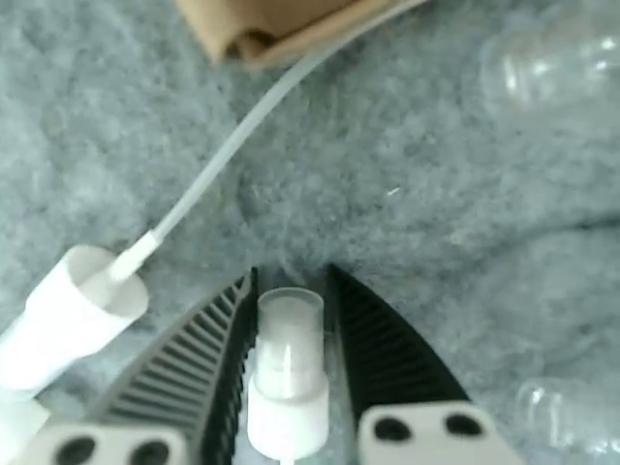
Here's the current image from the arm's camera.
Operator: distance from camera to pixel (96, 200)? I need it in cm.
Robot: About 11.5 centimetres.
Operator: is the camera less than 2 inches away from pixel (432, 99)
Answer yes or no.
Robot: No.
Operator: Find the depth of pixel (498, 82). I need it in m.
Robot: About 0.104 metres.
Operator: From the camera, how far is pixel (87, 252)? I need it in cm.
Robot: About 11.6 centimetres.
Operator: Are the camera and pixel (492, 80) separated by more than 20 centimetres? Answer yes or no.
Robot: No.
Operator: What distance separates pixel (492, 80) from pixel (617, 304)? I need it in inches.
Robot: About 3.0 inches.
